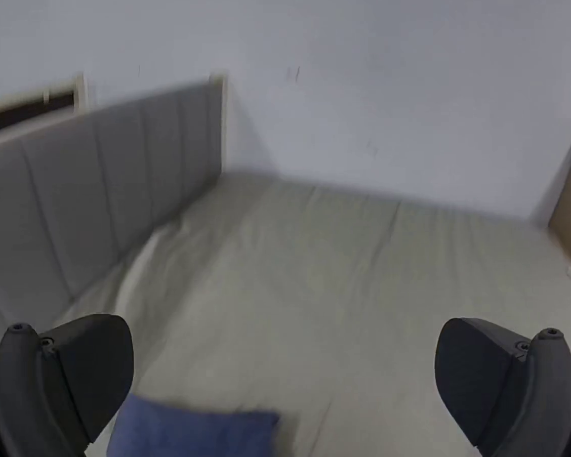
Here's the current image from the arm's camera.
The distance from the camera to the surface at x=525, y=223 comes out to 94.0 centimetres.
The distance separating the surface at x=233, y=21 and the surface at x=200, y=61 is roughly 21.3 centimetres.
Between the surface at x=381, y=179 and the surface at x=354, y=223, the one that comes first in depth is the surface at x=354, y=223.
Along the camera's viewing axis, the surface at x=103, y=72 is 109.3 centimetres out.
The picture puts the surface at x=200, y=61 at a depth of 98.3 centimetres.
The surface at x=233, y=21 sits 87.0 centimetres from the camera.
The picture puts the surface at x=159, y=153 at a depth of 69.8 centimetres.
